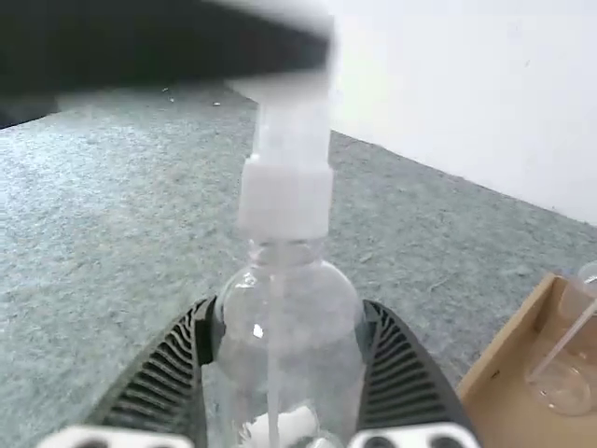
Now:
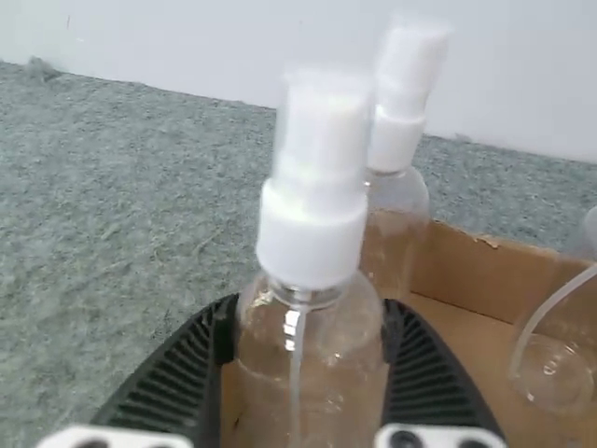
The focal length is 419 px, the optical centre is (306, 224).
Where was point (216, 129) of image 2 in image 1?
[442, 197]
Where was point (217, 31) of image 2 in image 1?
[464, 123]
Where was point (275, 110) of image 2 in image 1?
[491, 190]
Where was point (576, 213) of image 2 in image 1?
out of view
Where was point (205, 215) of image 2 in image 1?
[434, 264]
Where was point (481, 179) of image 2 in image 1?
out of view
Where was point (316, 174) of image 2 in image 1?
moved
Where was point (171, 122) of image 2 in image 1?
[405, 183]
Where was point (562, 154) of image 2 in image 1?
out of view
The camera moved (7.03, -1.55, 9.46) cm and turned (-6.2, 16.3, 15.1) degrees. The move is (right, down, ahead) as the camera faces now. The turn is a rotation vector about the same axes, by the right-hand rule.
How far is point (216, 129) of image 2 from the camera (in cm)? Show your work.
Match in image 1: (442, 197)
Lens distortion: small
Without the rotation = (442, 197) rotated by (6.2, -16.3, -15.1) degrees = (304, 135)
Disparity in x = 304 - 216 = 88 px
Pixels from centre = 304 - 306 = -2 px
Depth = (focal length * move right - pixels from centre * move ahead) / disparity = (419 * 7.03 - (-2) * 9.46) / 88 = (2945.57 - (-18.92)) / 88 = 2964.49 / 88 = 33.7 cm
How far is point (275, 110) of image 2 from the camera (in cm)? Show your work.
Match in image 1: (491, 190)
Lens distortion: small
Without the rotation = (491, 190) rotated by (6.2, -16.3, -15.1) degrees = (345, 119)
Disparity in x = 345 - 275 = 70 px
Pixels from centre = 345 - 306 = 39 px
Depth = (focal length * move right - pixels from centre * move ahead) / disparity = (419 * 7.03 - 39 * 9.46) / 70 = (2945.57 - 368.94) / 70 = 2576.63 / 70 = 36.8 cm
